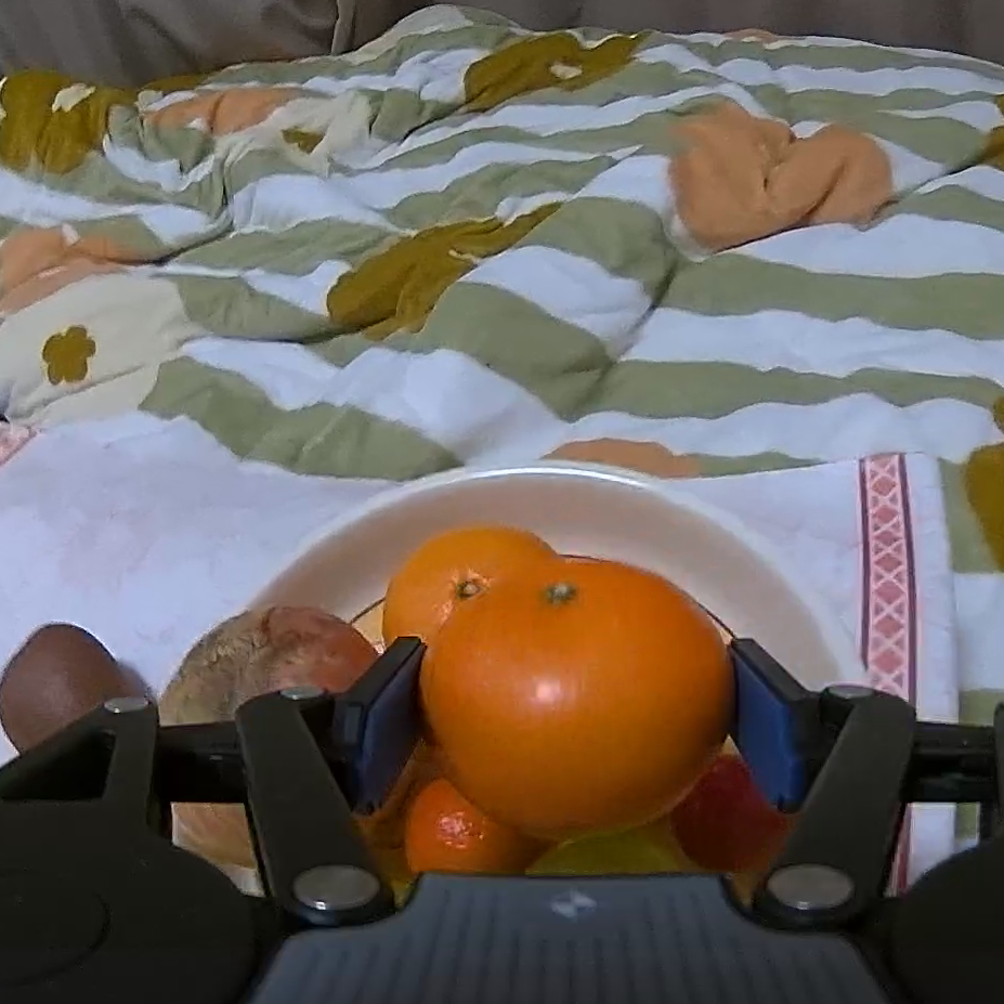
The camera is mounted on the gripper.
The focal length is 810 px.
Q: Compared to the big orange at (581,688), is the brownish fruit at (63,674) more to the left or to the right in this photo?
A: left
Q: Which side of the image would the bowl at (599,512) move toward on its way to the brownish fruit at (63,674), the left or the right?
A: left
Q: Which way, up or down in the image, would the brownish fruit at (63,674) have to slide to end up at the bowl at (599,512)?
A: up
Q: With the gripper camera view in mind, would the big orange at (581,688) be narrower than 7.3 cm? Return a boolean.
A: true
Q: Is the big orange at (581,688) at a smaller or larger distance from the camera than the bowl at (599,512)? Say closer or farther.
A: closer
